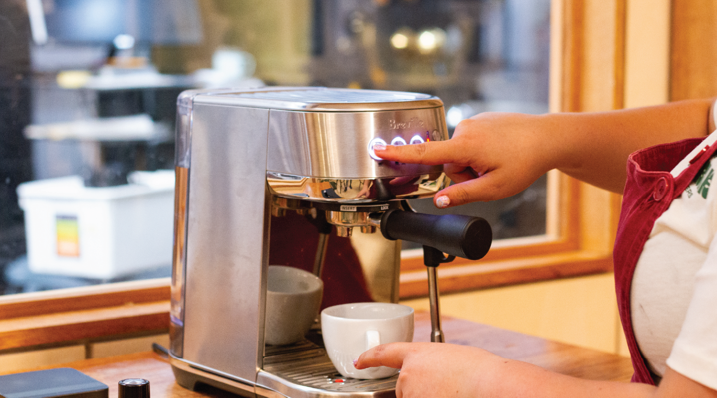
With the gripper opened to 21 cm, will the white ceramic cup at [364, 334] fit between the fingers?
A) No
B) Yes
B) Yes
